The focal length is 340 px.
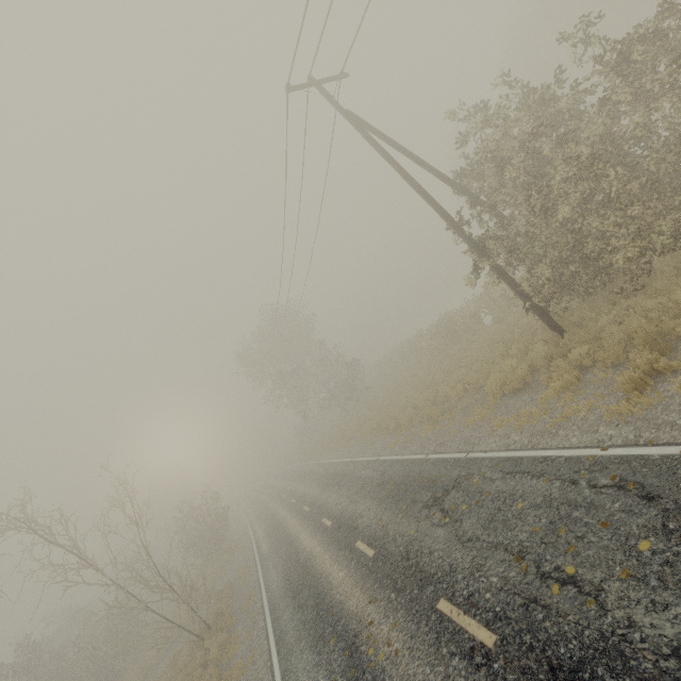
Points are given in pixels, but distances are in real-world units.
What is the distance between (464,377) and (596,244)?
7.48 metres

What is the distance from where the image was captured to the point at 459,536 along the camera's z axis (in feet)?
23.6

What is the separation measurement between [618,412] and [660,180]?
5962mm

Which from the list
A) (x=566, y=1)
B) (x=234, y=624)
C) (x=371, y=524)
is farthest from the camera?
(x=566, y=1)

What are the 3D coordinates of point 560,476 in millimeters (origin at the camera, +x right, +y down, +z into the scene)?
(4126, 2548, 6395)

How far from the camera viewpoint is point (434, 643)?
18.4 feet

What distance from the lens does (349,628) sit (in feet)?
25.3

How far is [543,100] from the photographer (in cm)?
1000

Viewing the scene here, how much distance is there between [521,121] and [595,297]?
573 cm

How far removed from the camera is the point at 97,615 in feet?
102

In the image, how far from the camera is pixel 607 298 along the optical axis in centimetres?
1105

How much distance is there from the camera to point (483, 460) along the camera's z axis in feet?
29.3

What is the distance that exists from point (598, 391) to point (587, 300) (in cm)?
534

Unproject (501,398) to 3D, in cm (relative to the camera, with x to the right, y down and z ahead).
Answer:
(535, 192, 1130)

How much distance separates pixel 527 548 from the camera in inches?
222

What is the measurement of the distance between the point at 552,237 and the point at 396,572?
999cm

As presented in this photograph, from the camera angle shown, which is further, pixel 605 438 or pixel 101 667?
pixel 101 667

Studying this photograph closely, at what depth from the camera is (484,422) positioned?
10.9 meters

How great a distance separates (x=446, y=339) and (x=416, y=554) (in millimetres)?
16360

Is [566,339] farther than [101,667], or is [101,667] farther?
[101,667]

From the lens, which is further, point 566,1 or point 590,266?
point 566,1

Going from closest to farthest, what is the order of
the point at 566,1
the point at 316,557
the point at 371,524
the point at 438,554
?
1. the point at 438,554
2. the point at 371,524
3. the point at 316,557
4. the point at 566,1

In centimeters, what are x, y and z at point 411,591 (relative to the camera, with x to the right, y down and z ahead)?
(146, 517, 703)
